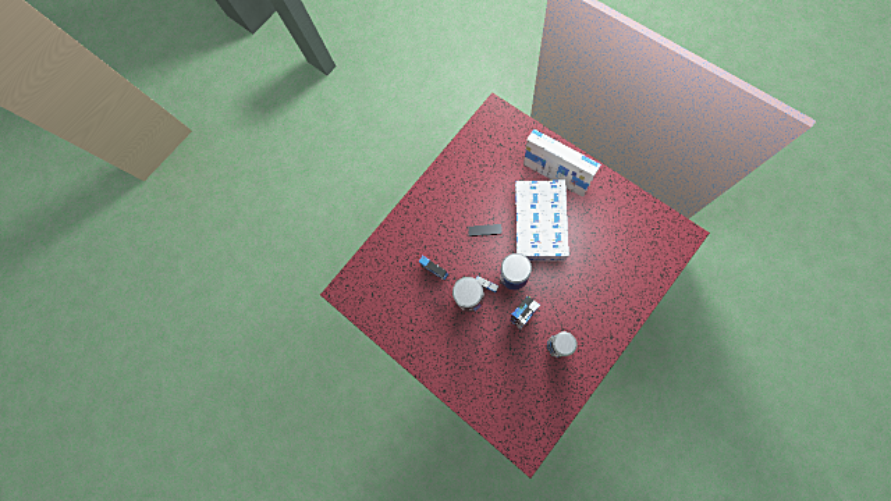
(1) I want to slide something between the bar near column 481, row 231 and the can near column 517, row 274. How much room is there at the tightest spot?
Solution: Approx. 8 cm
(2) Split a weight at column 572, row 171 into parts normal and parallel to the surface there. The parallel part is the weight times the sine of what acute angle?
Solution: Approx. 89 degrees
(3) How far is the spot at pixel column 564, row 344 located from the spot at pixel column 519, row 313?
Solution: Approx. 12 cm
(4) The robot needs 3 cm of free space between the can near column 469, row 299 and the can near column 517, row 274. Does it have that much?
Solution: Yep
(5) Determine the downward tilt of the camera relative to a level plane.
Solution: Approx. 75 degrees
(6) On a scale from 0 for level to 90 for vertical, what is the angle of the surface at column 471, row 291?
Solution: Approx. 0 degrees
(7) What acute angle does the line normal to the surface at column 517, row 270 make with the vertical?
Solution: Approx. 0 degrees
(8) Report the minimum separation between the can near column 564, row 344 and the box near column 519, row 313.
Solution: Approx. 7 cm
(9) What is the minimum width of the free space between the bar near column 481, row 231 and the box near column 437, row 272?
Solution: Approx. 12 cm
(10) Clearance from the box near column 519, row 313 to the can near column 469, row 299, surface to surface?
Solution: Approx. 8 cm
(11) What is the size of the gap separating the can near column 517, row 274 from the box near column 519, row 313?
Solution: Approx. 4 cm
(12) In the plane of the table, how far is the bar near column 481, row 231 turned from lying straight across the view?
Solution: Approx. 3 degrees
